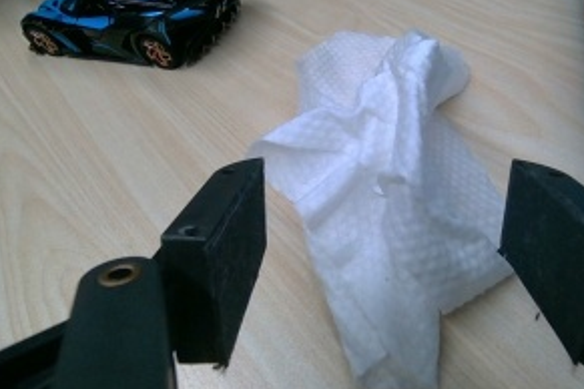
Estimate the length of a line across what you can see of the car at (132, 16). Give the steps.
Real size ≈ 13.2 cm
Endpoints: (23, 29), (239, 5)
Size in pixels = √((239 - 23)² + (29 - 5)²) = 217 px
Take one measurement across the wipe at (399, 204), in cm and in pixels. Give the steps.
Real size ≈ 7.1 cm
Endpoints: (309, 247), (482, 167)
Size in pixels = √((482 - 309)² + (247 - 167)²) = 191 px
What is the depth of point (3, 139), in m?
0.23
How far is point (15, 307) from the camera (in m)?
0.16
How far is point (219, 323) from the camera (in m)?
0.07
